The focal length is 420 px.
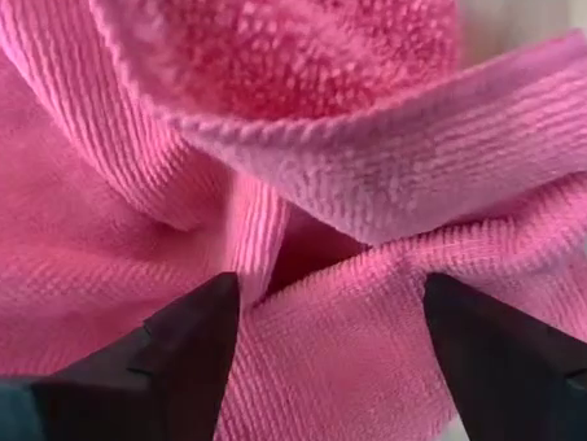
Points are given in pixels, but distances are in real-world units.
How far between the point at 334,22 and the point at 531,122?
0.141ft

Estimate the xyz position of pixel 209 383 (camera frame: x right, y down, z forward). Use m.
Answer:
(-0.016, 0.031, 0.080)

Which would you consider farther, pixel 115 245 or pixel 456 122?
pixel 115 245

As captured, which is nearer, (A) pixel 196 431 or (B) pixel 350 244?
(A) pixel 196 431

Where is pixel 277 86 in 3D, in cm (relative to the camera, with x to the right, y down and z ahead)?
(-0.3, -2.7, 8.6)

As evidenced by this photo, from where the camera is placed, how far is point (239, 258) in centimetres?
10.7

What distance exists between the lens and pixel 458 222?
99mm

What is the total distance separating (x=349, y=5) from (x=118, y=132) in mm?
59

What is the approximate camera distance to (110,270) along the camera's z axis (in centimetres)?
10.9

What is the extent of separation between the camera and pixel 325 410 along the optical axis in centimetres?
11.3

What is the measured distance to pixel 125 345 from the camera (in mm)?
67

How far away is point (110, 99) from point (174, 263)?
0.148 feet

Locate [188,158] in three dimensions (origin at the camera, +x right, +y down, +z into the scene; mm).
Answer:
(-25, -15, 100)

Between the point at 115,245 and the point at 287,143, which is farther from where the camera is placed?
the point at 115,245

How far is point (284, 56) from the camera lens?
0.275ft

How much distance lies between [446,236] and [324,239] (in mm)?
31

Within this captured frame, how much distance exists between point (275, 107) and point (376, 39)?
0.03 meters

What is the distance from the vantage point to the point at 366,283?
0.10m

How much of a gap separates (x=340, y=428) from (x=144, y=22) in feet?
0.35

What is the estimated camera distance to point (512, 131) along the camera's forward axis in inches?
3.10

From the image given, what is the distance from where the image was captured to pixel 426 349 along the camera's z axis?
0.11 metres
